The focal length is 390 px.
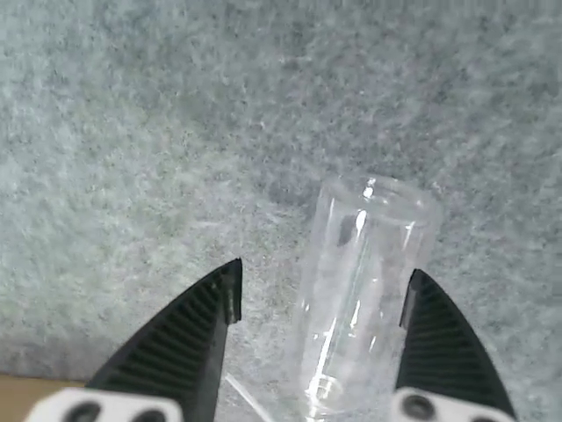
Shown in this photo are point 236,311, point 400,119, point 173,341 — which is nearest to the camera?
point 173,341

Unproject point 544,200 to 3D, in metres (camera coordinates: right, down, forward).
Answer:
(0.099, -0.004, 0.154)

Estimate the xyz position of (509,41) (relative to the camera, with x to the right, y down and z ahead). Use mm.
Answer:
(79, -61, 141)

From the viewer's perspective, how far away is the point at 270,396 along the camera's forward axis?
0.210 m

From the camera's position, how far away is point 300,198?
0.175 m

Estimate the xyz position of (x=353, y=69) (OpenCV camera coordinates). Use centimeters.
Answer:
(2.5, -5.6, 15.5)

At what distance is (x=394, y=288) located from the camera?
178 millimetres

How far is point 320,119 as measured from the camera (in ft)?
0.536

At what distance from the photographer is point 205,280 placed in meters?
0.119

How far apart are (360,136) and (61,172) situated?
0.483ft

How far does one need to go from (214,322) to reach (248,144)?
0.294 feet

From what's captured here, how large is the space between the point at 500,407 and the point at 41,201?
217 millimetres

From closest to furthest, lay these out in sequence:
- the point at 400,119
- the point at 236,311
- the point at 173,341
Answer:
1. the point at 173,341
2. the point at 236,311
3. the point at 400,119

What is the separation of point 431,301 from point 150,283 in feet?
0.486

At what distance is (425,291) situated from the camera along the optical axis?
0.377 ft

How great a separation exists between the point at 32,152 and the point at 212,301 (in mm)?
147

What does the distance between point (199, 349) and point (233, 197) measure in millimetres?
95

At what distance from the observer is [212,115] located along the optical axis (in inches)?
6.80

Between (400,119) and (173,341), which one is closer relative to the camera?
(173,341)

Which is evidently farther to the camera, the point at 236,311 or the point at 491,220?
the point at 491,220

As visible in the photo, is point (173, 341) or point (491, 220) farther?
point (491, 220)

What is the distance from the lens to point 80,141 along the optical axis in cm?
19.1

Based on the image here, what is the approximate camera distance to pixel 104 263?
20.9cm
